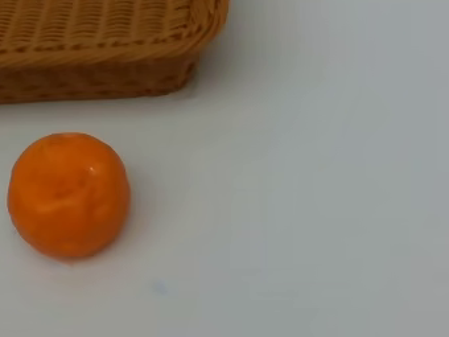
Operator: 5 cm of clearance, enough for the orange?
Robot: nope
